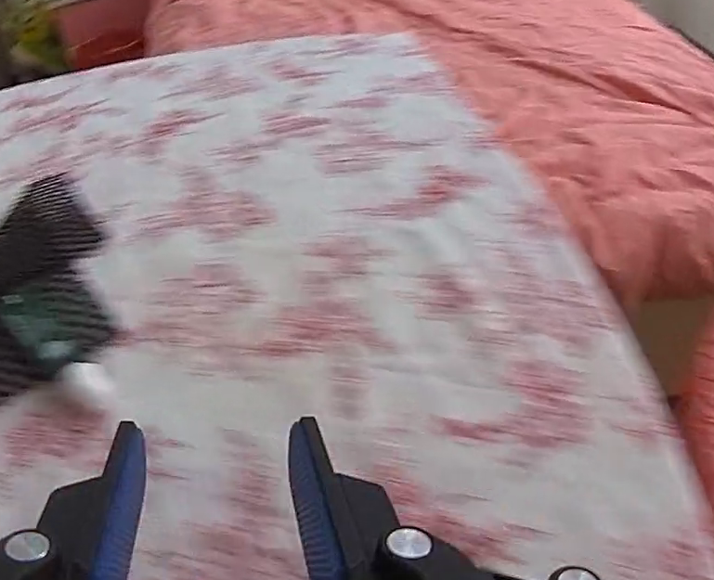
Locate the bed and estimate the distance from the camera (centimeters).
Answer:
[593,87], 101.1 centimeters

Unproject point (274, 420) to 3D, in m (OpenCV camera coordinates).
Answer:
(-0.027, 0.044, 0.189)

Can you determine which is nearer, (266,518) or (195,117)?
(266,518)

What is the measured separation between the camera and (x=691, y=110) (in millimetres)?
962

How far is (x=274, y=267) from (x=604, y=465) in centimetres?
15.6

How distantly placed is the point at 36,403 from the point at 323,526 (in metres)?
0.15

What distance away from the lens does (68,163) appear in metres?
0.31

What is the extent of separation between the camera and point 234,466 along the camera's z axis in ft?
0.58

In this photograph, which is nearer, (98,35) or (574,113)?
(574,113)

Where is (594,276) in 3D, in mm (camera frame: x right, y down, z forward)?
(110, -7, 246)

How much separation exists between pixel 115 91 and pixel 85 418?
0.948 feet

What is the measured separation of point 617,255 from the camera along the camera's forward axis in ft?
2.17

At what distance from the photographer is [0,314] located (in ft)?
0.69

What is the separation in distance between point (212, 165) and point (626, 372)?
0.23m

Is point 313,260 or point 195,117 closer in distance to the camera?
point 313,260

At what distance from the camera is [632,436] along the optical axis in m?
0.19

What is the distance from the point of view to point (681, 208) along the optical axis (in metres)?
0.70

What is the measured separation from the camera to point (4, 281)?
8.93 inches
